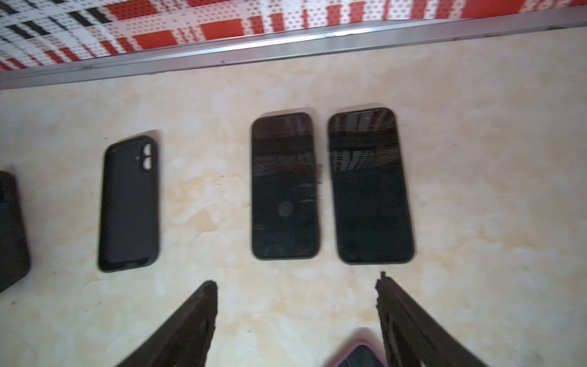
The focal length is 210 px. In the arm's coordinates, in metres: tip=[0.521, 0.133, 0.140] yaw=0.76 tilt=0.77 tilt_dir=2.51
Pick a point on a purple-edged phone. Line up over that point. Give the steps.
Purple-edged phone: at (361, 356)
Spot straight below the gripper: (315, 267)
Gap right in the picture ≈ 0.040 m
Gap up in the picture ≈ -0.067 m
Picture right, in the arm's axes = (cos(yaw), sin(yaw)) = (cos(0.76), sin(0.76)) = (0.725, 0.689)
Picture up, in the arm's axes = (-sin(yaw), cos(yaw)) = (-0.689, 0.725)
Move = gap right × picture right + gap up × picture up = 0.040 × (0.725, 0.689) + (-0.067) × (-0.689, 0.725) = (0.075, -0.021) m
Target = tip + move = (0.521, 0.133) + (0.075, -0.021) = (0.596, 0.112) m
Distance to move = √(0.075² + (-0.021)²) = 0.078 m
Lined up already (within 0.02 m)? 0.078 ≥ 0.02, so no
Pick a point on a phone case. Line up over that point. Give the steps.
Phone case: at (129, 220)
Spot straight below the gripper: (315, 267)
Gap right in the picture ≈ -0.225 m
Gap up in the picture ≈ 0.048 m
Picture right, in the arm's axes = (cos(yaw), sin(yaw)) = (cos(0.76), sin(0.76)) = (0.725, 0.689)
Picture up, in the arm's axes = (-sin(yaw), cos(yaw)) = (-0.689, 0.725)
Move = gap right × picture right + gap up × picture up = -0.225 × (0.725, 0.689) + 0.048 × (-0.689, 0.725) = (-0.196, -0.120) m
Target = tip + move = (0.521, 0.133) + (-0.196, -0.120) = (0.325, 0.013) m
Distance to move = √((-0.196)² + (-0.120)²) = 0.230 m
Lined up already (within 0.02 m)? 0.230 ≥ 0.02, so no
